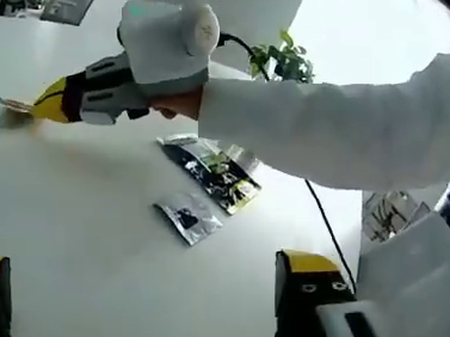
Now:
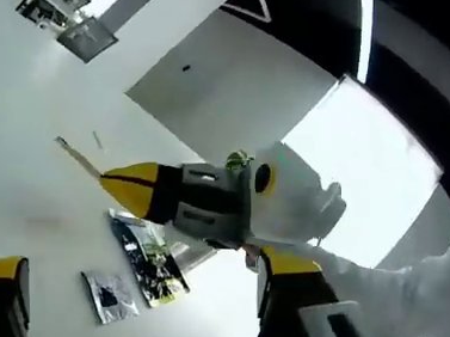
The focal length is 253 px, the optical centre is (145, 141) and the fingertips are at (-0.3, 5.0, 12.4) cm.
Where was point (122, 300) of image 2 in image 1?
[202, 216]
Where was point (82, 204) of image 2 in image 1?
[130, 144]
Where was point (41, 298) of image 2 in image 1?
[121, 242]
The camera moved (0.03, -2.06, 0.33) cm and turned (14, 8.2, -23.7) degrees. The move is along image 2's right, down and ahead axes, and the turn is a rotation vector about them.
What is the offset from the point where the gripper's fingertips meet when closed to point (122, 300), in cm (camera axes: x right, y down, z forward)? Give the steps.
Match in image 1: (202, 216)
Lens distortion: too large to triangulate
Depth ≈ 24.5 cm
Right of the camera ≈ -2.6 cm
Down from the camera ≈ 18.0 cm
Offset = (right, down, depth) − fingertips = (-2.6, 18.0, 24.5) − (-0.3, 5.0, 12.4) = (-2.3, 13.0, 12.1) cm
Would the fingertips close on that exact spot? no
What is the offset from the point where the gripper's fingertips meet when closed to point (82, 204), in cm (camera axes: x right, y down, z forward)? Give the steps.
Match in image 1: (130, 144)
Lens distortion: too large to triangulate
Depth ≈ 33.2 cm
Right of the camera ≈ -8.6 cm
Down from the camera ≈ 8.6 cm
Offset = (right, down, depth) − fingertips = (-8.6, 8.6, 33.2) − (-0.3, 5.0, 12.4) = (-8.3, 3.6, 20.8) cm
Would the fingertips close on that exact spot? no
